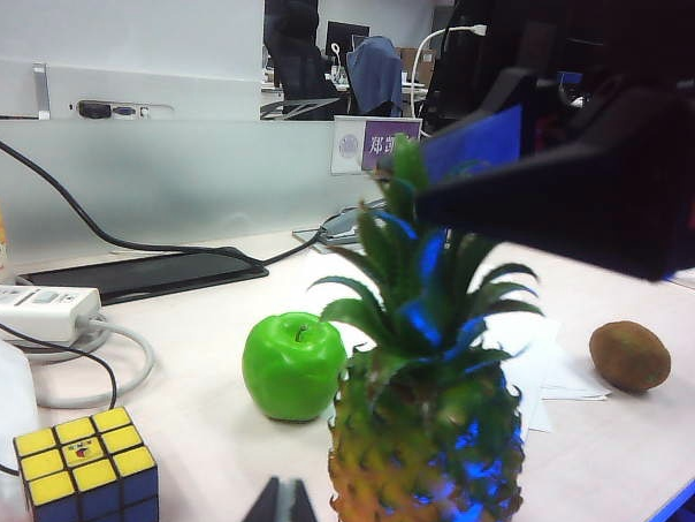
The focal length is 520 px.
The approach-axis offset between the TCP and the power strip is thirty centimetres.
With respect to the gripper tips, the lateral displacement of the brown kiwi is twenty-six centimetres to the right.
Taken left-right from the claw, the power strip is located twenty-four centimetres to the left.
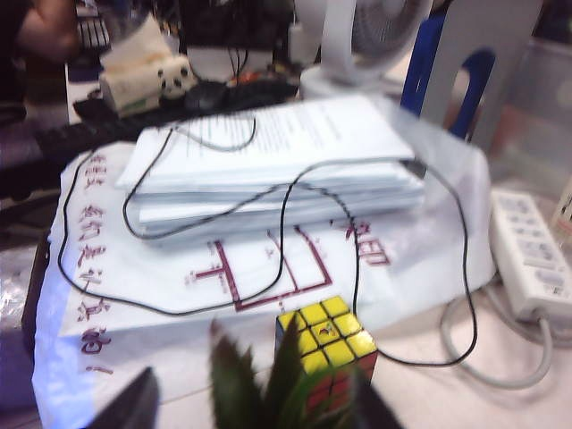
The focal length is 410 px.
The approach-axis offset between the TCP and the cube is fourteen centimetres.
With respect to the gripper tips, the lateral displacement of the cube is four centimetres to the right.
